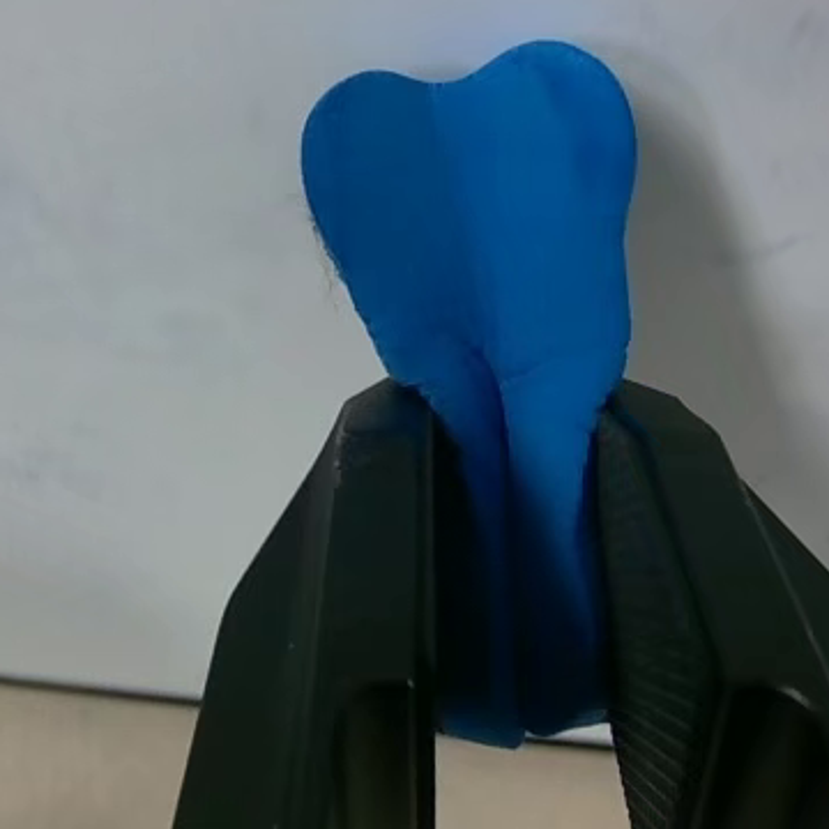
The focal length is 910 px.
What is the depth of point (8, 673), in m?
0.21
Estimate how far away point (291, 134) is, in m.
0.10
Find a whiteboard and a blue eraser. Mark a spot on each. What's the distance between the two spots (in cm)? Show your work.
Whiteboard: at (21, 348), depth ≈ 13.5 cm
Blue eraser: at (466, 199), depth ≈ 9.1 cm
Offset in the image plane ≈ 6.5 cm
Depth offset = 13.5 - 9.1 = 4.4 cm
Total distance = sqrt(offset in the image plane^2 + depth offset^2) = sqrt(6.5^2 + 4.4^2) = 7.8 cm
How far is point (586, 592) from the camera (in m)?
0.08
